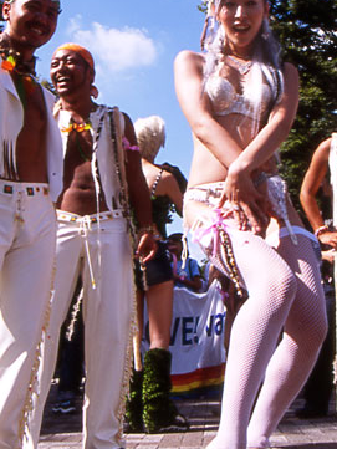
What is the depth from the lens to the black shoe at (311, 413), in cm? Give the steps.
Edges: (296, 410), (325, 417)
Physical size parallel to the image plane: about 25.9 cm
Size in pixels = sqrt((325 - 296)^2 + (417 - 410)^2) = 30 px
Focal length: about 630 px
Distance from the camera = focal length * physical size / size in pixels = 630 * 25.9 / 30 = 543.9 cm
